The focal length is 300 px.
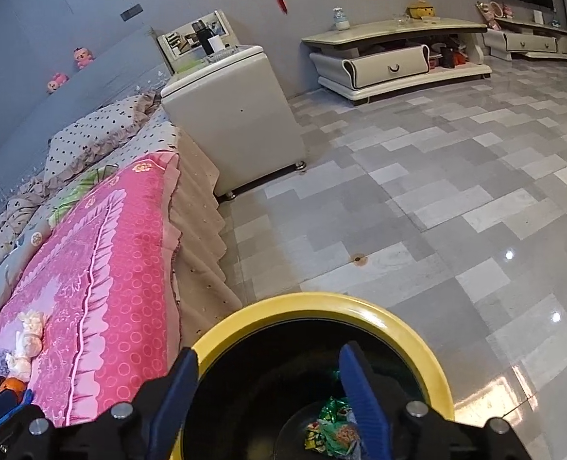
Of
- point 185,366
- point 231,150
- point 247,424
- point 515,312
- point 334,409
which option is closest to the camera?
point 185,366

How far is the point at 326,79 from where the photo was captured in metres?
2.056

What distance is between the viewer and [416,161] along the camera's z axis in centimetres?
116.4

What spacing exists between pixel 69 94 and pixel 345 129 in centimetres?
186.9

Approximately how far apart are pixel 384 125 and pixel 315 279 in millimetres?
1019

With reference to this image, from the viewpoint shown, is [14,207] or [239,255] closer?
[239,255]

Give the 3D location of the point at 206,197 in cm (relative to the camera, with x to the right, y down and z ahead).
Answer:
(-25.3, -11.2, 97.4)

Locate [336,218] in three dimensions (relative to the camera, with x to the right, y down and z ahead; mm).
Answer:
(191, -45, 1065)

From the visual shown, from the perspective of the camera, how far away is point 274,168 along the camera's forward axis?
4.429 feet

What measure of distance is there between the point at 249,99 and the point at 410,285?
902 millimetres

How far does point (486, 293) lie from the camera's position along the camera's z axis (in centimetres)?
66.2

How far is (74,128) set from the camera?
145.9cm

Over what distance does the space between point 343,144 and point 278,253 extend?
0.730 m

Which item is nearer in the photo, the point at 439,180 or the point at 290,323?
the point at 290,323

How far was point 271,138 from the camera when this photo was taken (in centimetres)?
125.0

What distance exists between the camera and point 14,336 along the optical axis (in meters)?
0.410

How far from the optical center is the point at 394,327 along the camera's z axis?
244mm

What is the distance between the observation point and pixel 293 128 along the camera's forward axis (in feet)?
4.079

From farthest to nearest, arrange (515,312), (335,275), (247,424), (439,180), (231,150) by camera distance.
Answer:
(231,150)
(439,180)
(335,275)
(515,312)
(247,424)

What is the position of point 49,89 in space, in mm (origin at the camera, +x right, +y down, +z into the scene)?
(-1746, -1197, 1586)

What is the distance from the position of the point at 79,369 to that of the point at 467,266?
91.3 centimetres

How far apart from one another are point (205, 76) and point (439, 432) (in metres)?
1.249

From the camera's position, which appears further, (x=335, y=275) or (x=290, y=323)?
(x=335, y=275)
